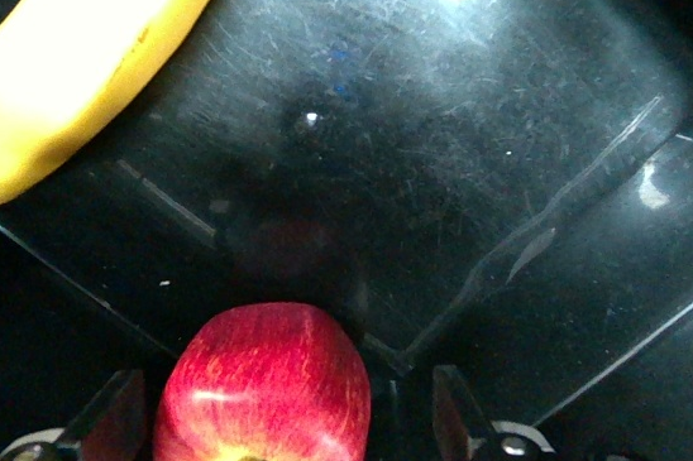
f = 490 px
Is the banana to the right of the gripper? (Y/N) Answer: N
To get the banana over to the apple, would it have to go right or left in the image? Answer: right
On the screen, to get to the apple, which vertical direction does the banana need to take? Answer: down
